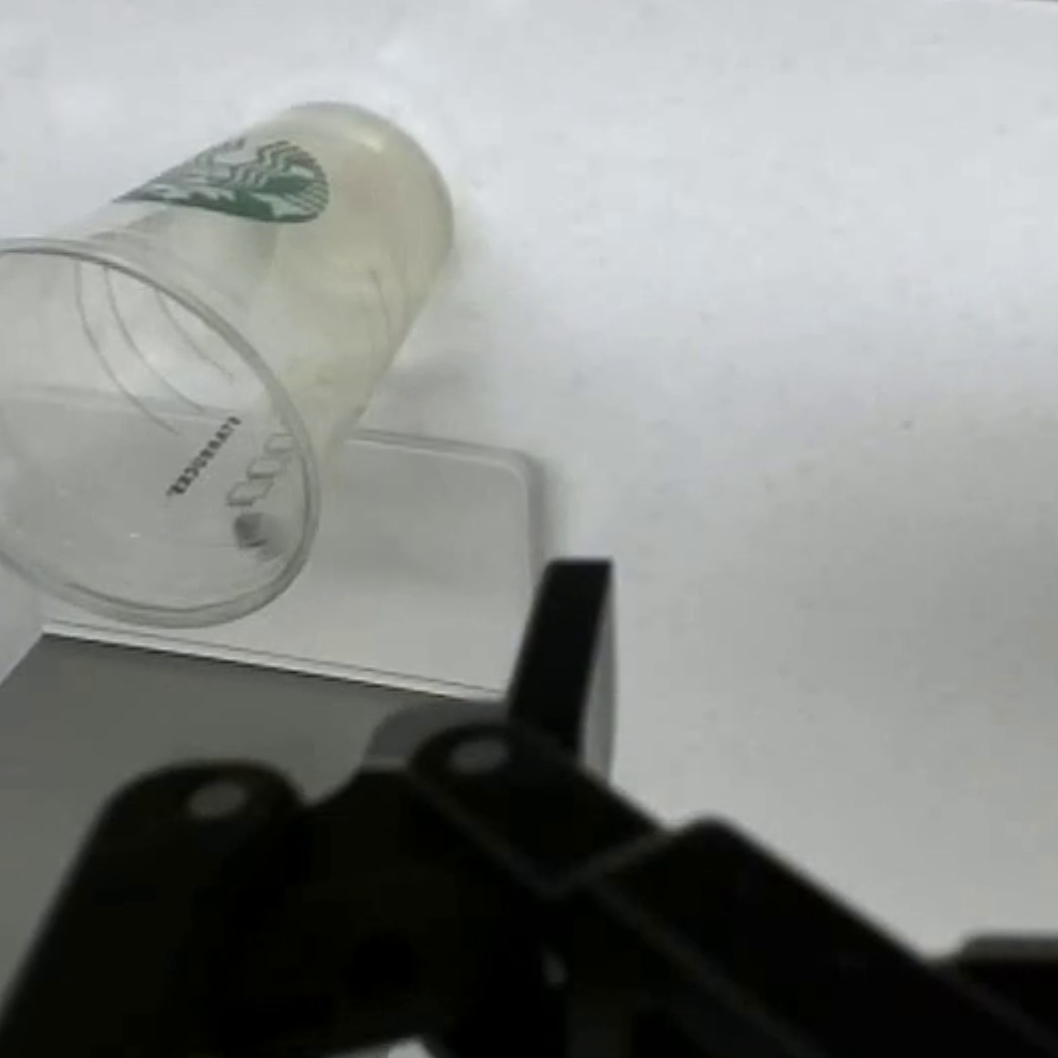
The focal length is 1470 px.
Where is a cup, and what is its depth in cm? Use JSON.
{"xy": [149, 449], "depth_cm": 37.9}
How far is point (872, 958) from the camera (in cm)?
8.6
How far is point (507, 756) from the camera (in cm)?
11.4
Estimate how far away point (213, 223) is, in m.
0.333
